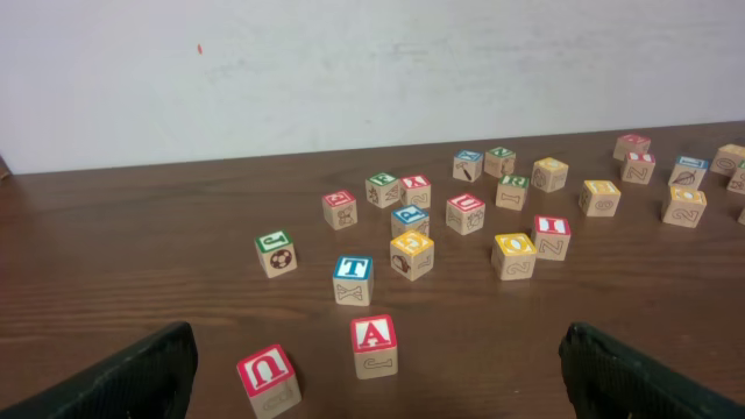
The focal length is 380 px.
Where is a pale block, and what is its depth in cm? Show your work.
Pixel: (275, 248)
Opposite edges: (270, 234), (283, 272)
Apparent size = √((283 - 270)² + (272 - 234)²) = 40 px
Physical size ≈ 3.8 cm
Depth = focal length × physical size / apparent size = 380 × 3.8 / 40 = 36.1 cm
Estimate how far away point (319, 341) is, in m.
0.296
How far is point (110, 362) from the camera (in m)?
0.073
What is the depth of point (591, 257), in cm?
36.3
